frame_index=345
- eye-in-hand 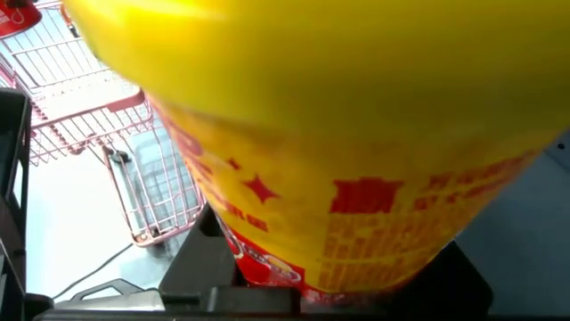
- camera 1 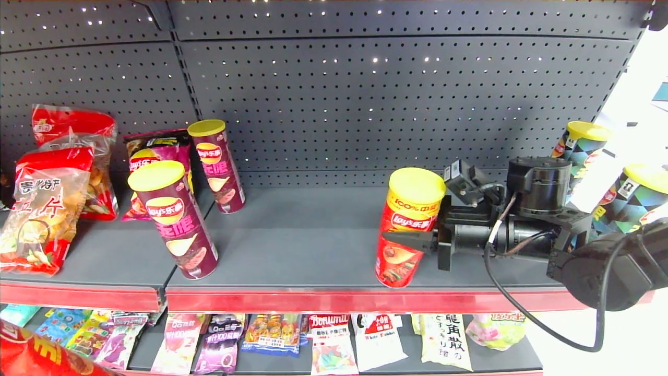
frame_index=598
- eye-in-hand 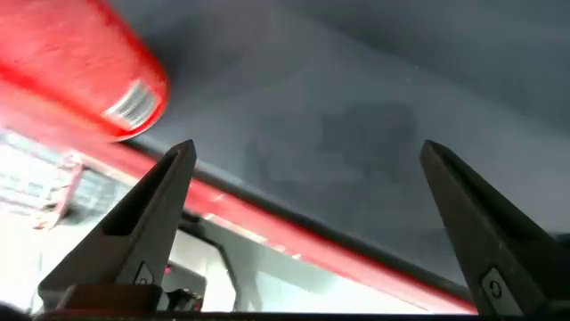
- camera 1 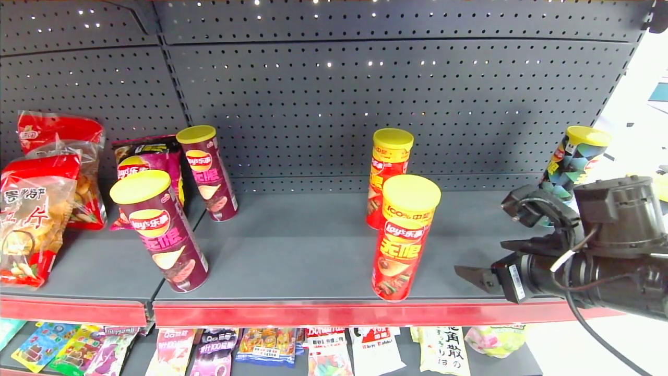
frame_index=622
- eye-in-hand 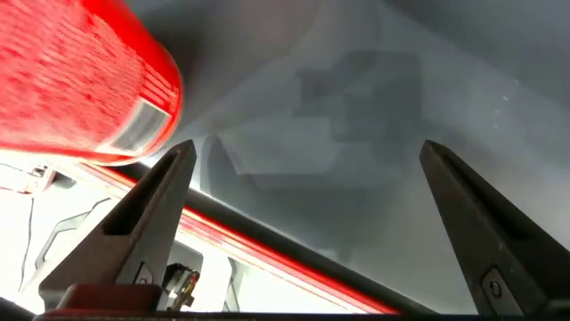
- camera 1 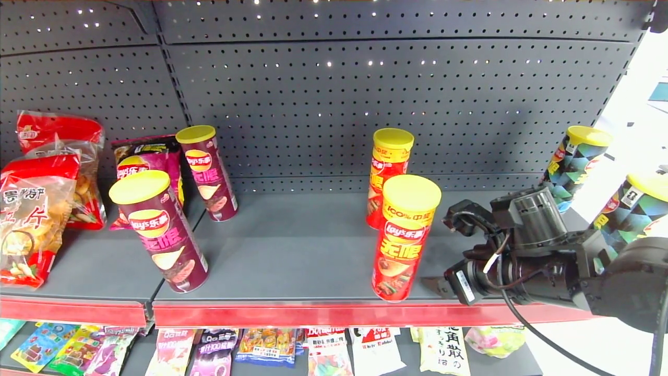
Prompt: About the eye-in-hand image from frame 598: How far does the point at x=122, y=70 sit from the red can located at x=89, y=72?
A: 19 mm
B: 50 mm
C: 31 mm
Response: A

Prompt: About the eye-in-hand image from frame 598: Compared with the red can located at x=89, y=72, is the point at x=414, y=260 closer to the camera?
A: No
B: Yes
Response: A

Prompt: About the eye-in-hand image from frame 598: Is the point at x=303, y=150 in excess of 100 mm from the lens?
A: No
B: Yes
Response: B

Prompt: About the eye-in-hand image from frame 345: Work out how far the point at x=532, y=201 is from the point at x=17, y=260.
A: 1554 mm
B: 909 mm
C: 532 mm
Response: C

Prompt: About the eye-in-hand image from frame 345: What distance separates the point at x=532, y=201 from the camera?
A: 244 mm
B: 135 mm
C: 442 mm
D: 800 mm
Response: A

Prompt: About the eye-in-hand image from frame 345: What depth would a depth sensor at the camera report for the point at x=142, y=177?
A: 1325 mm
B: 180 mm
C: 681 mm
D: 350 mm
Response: A

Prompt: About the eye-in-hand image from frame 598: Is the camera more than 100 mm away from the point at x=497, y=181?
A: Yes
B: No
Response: A

